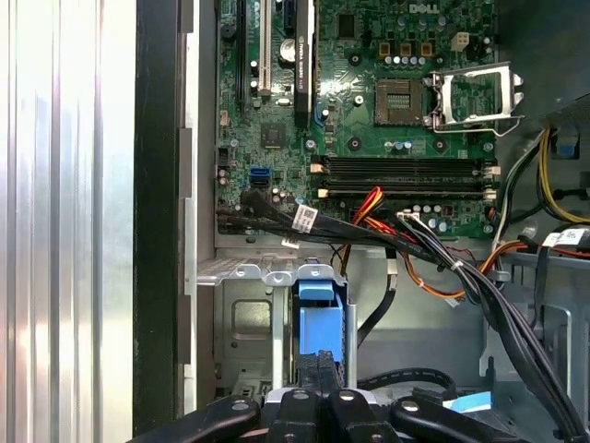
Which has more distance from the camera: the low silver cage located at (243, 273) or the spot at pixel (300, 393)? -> The low silver cage located at (243, 273).
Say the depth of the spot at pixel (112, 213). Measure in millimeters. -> Estimated at 332 mm.
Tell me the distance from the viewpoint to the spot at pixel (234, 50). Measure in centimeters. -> Close to 31.7 cm.
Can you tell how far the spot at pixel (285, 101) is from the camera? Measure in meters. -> Estimated at 0.317 m.
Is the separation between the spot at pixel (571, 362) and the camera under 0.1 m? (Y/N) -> N
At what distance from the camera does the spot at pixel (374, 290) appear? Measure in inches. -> 13.2 in.
